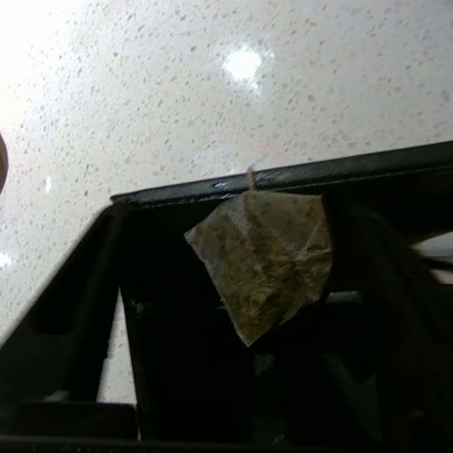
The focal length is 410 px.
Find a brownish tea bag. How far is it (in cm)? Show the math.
Location: (262, 258)
Endpoints: (213, 282), (324, 208)
Size in pixels = √((324 − 213)² + (282 − 208)²) = 133 px
Physical size ≈ 3.9 cm
Distance = focal length × physical size / size in pixels = 410 × 3.9 / 133 = 12.0 cm
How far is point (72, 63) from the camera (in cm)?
28.2
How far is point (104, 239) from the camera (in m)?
0.11
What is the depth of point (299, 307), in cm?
11.2
